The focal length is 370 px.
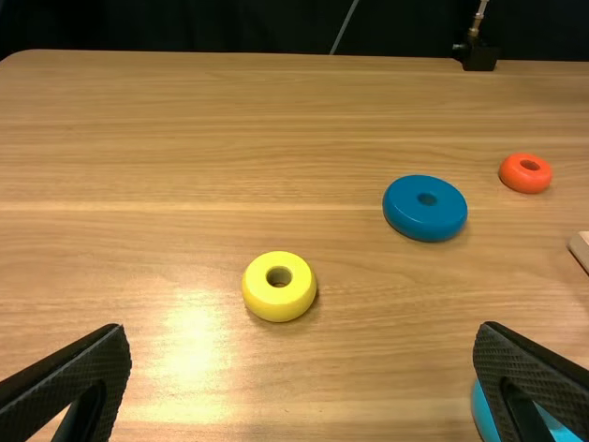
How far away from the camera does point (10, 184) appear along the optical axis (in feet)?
1.059

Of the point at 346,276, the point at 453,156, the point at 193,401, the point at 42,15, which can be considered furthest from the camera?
the point at 42,15

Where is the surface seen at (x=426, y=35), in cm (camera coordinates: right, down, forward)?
(20.3, -28.5, 55.4)

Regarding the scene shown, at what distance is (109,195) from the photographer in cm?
31.6

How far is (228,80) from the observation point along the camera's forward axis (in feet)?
1.598

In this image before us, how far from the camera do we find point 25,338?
22.0 centimetres

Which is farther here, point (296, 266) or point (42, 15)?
point (42, 15)

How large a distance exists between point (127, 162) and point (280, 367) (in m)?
0.249

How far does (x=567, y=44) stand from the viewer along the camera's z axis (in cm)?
57.3

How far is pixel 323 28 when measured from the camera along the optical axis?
1.785 ft

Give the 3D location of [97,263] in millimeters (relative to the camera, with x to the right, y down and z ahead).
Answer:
(-141, 31, 262)

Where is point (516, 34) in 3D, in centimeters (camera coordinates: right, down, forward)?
(34.7, -29.2, 56.2)

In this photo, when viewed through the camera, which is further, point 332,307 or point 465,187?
point 465,187

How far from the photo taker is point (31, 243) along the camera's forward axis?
274 millimetres

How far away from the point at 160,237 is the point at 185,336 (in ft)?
0.296

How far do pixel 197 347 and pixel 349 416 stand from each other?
95mm

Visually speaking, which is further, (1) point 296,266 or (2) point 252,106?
(2) point 252,106

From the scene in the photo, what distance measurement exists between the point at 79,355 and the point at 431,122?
0.429 meters

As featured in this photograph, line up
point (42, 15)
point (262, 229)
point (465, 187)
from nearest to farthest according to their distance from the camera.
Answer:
point (262, 229) → point (465, 187) → point (42, 15)

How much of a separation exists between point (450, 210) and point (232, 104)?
0.283 m

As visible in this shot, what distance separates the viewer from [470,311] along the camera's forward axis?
0.241 metres

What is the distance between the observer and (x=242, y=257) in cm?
26.9

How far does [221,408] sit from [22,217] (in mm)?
229
